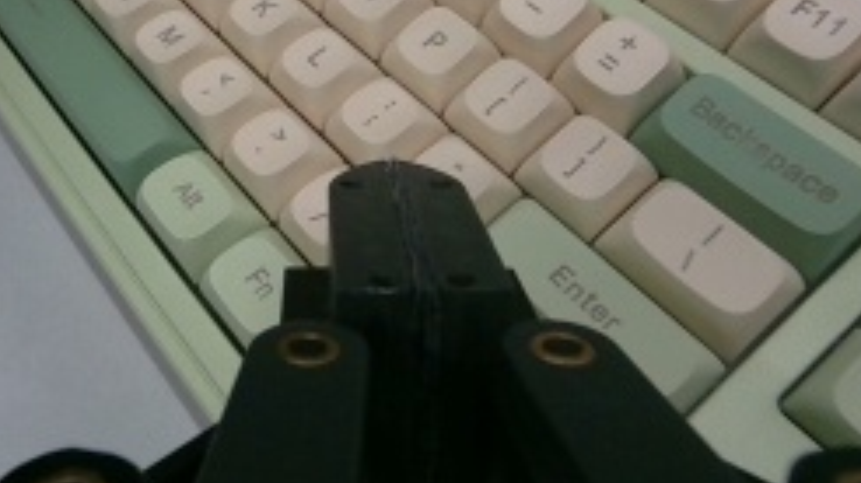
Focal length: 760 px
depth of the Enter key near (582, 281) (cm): 12.2
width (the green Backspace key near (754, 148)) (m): 0.018
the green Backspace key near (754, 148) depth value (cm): 12.5
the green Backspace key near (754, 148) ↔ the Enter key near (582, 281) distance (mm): 37
